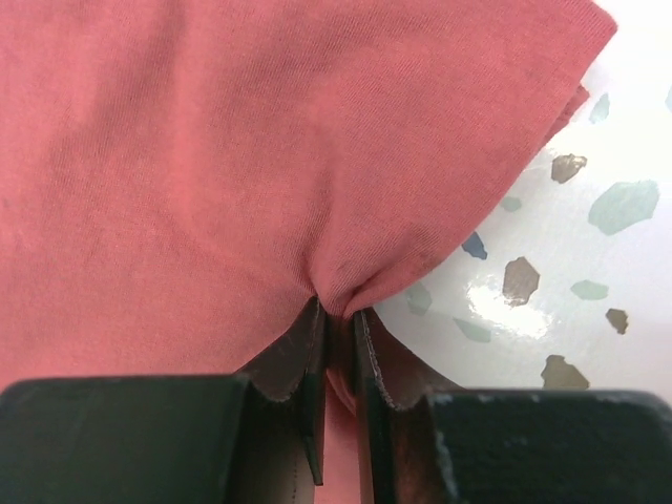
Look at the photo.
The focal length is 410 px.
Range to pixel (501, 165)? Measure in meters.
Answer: Around 0.118 meters.
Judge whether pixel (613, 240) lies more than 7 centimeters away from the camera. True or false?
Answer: True.
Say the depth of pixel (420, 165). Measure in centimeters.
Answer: 12.2 centimeters from the camera.
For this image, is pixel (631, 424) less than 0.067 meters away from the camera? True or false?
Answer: True.
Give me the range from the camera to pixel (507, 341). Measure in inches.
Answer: It's about 5.9 inches away.
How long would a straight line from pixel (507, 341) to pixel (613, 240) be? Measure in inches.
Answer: It's about 1.9 inches.
